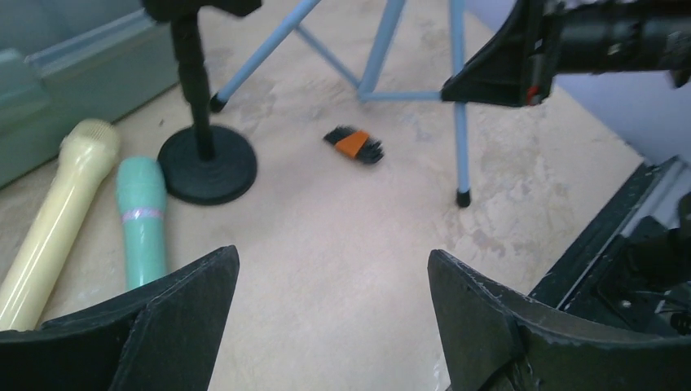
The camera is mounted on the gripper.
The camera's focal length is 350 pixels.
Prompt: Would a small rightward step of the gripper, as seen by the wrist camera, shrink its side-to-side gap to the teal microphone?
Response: No

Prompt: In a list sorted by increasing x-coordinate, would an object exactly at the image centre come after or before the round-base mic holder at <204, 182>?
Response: After

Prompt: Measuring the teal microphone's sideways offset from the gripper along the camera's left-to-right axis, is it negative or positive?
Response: Negative

